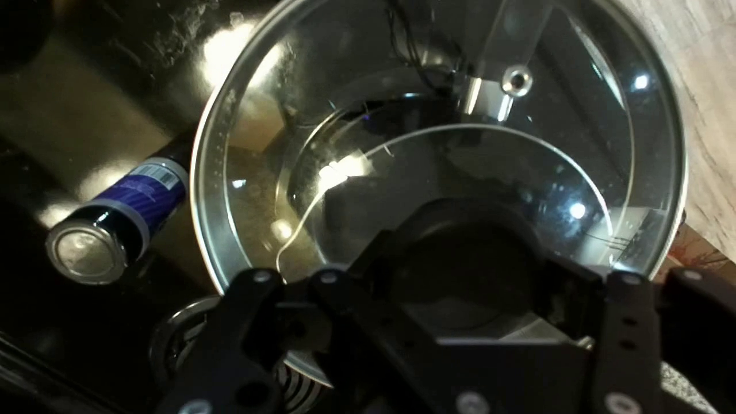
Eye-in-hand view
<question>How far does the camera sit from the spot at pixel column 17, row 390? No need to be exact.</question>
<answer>It's about 40 centimeters away.</answer>
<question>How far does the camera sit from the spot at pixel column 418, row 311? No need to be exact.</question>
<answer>It's about 15 centimeters away.</answer>
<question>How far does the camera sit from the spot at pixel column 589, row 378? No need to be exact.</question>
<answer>It's about 7 centimeters away.</answer>
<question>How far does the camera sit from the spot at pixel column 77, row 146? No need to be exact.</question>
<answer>It's about 32 centimeters away.</answer>
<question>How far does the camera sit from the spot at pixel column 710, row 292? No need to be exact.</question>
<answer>It's about 11 centimeters away.</answer>
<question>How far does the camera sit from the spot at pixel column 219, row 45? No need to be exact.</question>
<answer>It's about 30 centimeters away.</answer>
